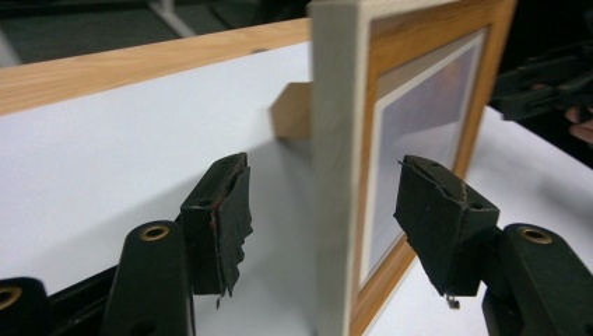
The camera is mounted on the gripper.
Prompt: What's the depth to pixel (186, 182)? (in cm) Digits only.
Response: 25.9

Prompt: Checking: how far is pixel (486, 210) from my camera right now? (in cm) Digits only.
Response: 7.0

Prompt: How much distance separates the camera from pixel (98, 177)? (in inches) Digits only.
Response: 9.5

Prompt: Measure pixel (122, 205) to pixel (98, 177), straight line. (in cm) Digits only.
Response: 3.4

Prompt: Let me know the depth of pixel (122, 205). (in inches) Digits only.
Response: 9.1

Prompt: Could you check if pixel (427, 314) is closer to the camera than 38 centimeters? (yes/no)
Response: Yes.

